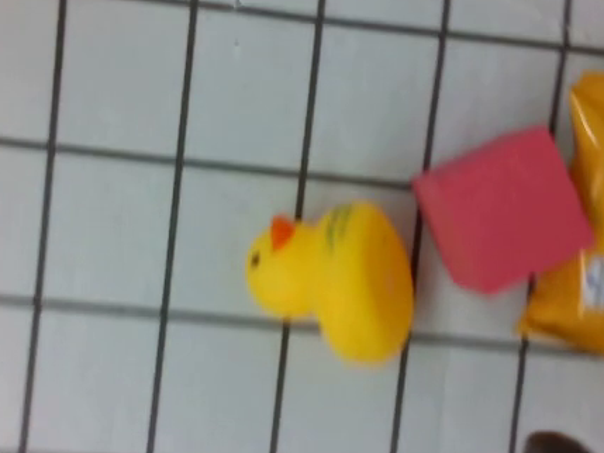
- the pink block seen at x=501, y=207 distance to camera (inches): 9.8
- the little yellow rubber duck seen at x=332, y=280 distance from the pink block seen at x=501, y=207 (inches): 2.1
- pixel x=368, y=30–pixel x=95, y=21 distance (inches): 3.3
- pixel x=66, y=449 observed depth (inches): 10.5
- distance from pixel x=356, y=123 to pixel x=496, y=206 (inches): 2.1
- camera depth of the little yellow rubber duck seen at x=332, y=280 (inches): 9.3
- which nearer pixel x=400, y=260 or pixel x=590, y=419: pixel x=400, y=260
